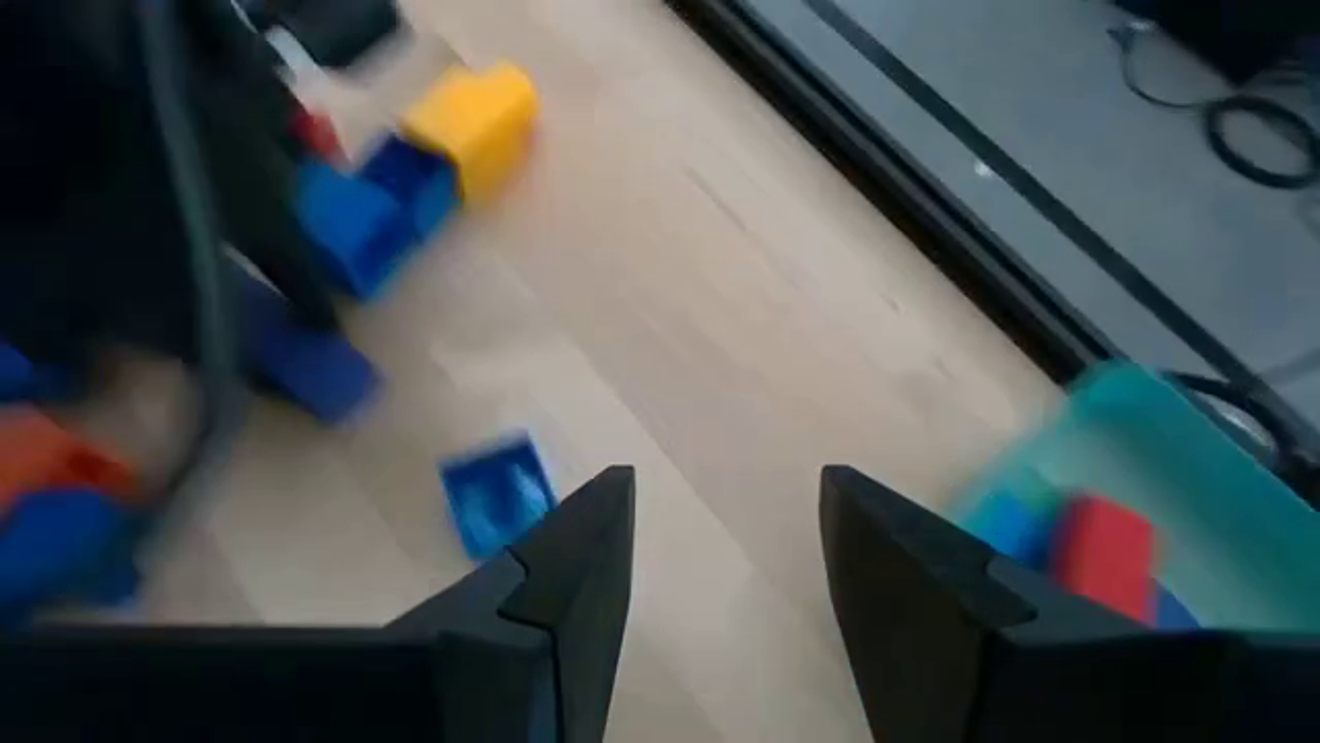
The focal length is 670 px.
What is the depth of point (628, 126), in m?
0.316
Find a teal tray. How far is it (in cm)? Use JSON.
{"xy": [1139, 422], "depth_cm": 23.1}
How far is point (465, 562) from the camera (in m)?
0.228
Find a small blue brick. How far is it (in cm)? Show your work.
Pixel: (498, 492)
Edges: (450, 516), (547, 479)
Size in pixels = sqrt((547 - 450)^2 + (516 - 479)^2) = 104 px
Physical size: about 3.2 cm
Depth = focal length * physical size / size in pixels = 670 * 3.2 / 104 = 20.6 cm
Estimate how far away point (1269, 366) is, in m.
1.378
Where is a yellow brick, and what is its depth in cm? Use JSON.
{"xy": [477, 120], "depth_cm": 26.7}
